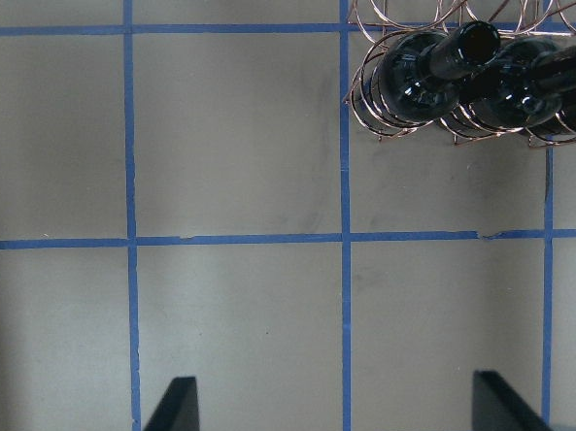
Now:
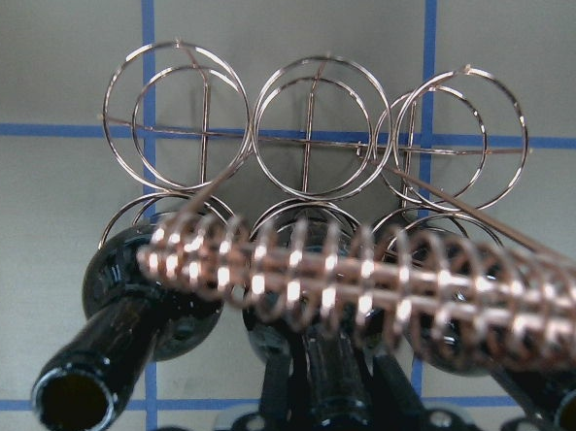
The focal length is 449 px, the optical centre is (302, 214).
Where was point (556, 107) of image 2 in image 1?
out of view
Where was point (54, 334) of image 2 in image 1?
[274, 183]
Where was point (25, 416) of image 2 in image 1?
[250, 249]
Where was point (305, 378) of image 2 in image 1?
on the gripper
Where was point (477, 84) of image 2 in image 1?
out of view
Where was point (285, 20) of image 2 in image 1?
out of view
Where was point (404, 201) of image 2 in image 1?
hidden
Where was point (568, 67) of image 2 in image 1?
out of view
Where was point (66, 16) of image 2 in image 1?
out of view
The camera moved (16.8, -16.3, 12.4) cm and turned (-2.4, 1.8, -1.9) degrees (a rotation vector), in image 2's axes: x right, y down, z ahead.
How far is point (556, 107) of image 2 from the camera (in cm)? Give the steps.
Match in image 1: out of view, so can't triangulate
Estimated depth ≈ 39.5 cm
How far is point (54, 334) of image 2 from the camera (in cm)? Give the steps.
Match in image 1: (274, 183)
Lens distortion: small
With the camera's turn undone = (274, 183) rotated by (2.4, -1.8, 1.9) degrees = (261, 163)
Disparity in x = 261 - 54 = 207 px
Pixels from centre = 261 - 302 = -41 px
Depth = (focal length · move right - pixels from centre · move ahead) / disparity = (449 · 16.8 - (-41) · 12.4) / 207 = (7543.2 - (-508.4)) / 207 = 8051.6 / 207 = 38.9 cm
